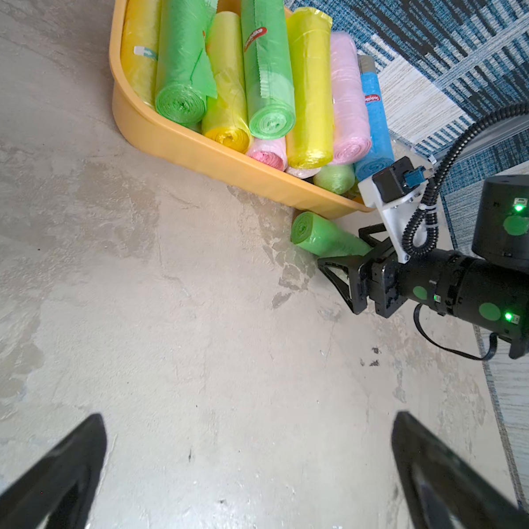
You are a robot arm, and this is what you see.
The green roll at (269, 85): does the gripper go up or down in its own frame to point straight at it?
Up

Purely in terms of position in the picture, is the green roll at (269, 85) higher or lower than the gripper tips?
Higher

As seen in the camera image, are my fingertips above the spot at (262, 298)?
No

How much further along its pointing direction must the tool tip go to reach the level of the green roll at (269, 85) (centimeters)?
Around 21.5 cm

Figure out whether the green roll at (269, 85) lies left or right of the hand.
Right

